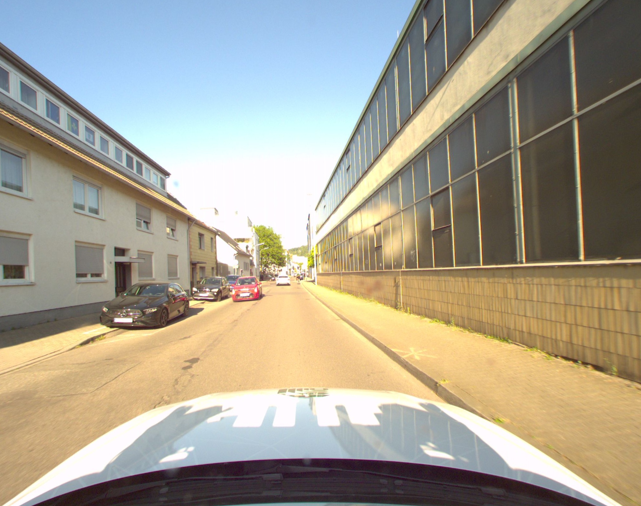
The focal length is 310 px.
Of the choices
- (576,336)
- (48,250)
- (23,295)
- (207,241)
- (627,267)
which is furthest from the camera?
(207,241)

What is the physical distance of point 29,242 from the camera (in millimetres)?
9529

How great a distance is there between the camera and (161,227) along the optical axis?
1929 centimetres

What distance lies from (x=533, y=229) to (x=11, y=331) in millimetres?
12799

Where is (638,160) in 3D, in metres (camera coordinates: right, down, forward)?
(3.49, -0.99, 3.75)

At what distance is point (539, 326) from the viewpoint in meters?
4.89

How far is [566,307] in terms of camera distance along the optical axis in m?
4.44

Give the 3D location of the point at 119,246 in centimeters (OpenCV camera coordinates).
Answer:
(-993, -31, 1454)

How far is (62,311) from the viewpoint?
10.6 meters

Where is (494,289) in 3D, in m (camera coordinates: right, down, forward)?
(3.15, 0.67, 5.87)

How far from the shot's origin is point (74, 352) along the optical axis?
6151 mm

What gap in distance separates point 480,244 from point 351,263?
11.7 m

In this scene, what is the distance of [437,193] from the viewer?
815 centimetres

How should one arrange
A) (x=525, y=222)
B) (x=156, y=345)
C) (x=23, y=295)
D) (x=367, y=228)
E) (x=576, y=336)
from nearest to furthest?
(x=576, y=336), (x=525, y=222), (x=156, y=345), (x=23, y=295), (x=367, y=228)

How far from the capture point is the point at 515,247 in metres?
5.48

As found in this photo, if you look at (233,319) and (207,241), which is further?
(207,241)

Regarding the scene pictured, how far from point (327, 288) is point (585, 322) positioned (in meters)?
21.7

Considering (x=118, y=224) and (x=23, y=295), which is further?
(x=118, y=224)

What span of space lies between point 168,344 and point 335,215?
17315 millimetres

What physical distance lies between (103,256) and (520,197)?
1539 centimetres

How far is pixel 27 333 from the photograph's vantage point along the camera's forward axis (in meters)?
7.89

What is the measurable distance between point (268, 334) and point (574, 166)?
6484mm
